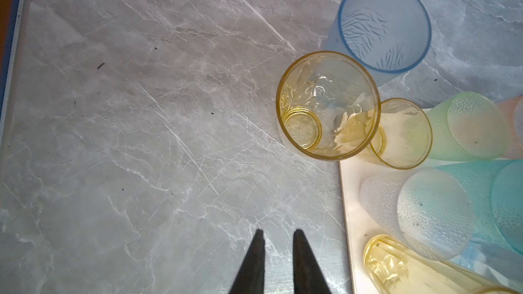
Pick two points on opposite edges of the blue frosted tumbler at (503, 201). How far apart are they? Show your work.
Physical span ≈ 7.3 cm
Edge pixels: (491, 243), (515, 160)
Span in pixels = √((515 − 491)² + (243 − 160)²) = 86 px
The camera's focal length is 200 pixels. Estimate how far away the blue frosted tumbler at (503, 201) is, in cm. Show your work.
Distance = focal length × physical span ÷ span in pixels = 200 × 7.3 ÷ 86 = 17.0 cm
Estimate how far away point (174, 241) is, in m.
0.263
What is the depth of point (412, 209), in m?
0.188
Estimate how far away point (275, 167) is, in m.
0.286
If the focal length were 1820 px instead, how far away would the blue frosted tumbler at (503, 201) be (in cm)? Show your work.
Distance = focal length × physical span ÷ span in pixels = 1820 × 7.3 ÷ 86 = 154.5 cm
